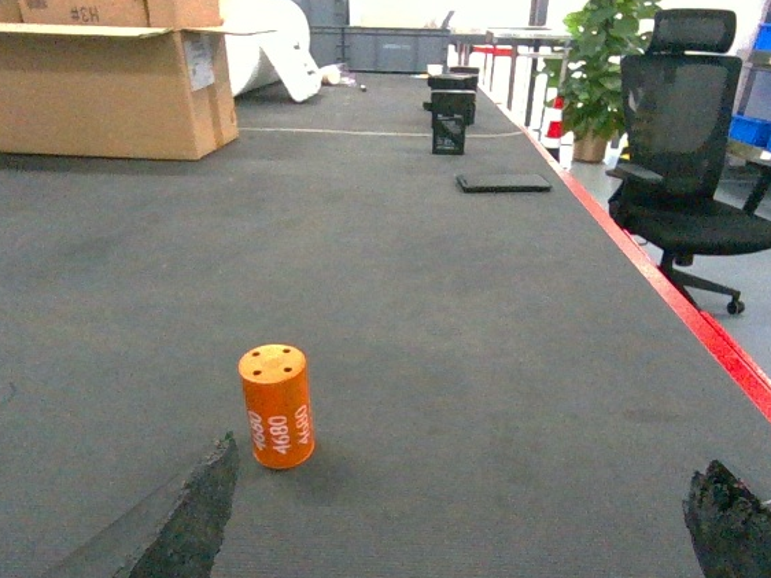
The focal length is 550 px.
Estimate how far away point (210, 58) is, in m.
1.164
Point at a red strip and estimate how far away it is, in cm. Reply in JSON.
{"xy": [697, 331], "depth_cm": 58.7}
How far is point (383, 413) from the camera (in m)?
0.451
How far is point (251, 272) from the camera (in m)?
0.689
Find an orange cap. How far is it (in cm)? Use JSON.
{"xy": [276, 404], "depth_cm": 36.3}
